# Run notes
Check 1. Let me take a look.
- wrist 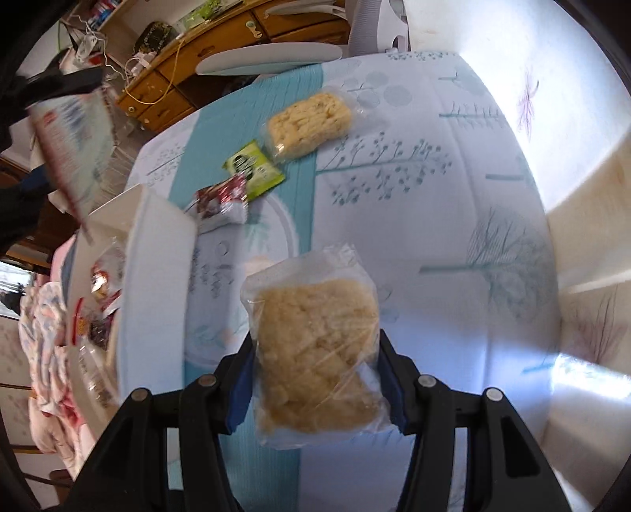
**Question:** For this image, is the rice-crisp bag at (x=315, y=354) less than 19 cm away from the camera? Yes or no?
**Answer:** Yes

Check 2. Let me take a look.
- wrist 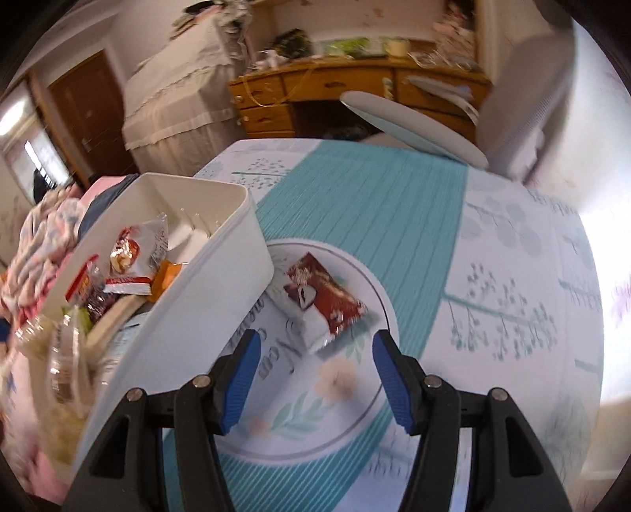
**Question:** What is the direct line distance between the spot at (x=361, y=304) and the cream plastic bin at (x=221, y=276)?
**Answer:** About 10.2 cm

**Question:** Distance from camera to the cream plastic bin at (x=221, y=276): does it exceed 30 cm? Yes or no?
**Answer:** No

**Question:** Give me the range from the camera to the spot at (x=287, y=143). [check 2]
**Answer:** About 38.4 cm

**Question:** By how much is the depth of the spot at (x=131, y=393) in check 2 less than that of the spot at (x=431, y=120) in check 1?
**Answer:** 13.8 cm

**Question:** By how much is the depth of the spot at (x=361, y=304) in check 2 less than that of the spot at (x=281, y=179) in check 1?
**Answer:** 5.2 cm

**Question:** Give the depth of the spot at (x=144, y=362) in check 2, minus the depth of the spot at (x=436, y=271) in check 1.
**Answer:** -6.2 cm

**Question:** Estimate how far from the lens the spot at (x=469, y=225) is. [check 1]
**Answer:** About 17.0 cm

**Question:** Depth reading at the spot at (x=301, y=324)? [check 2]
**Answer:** About 19.3 cm

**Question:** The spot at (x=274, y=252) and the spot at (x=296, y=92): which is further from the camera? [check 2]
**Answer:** The spot at (x=296, y=92)

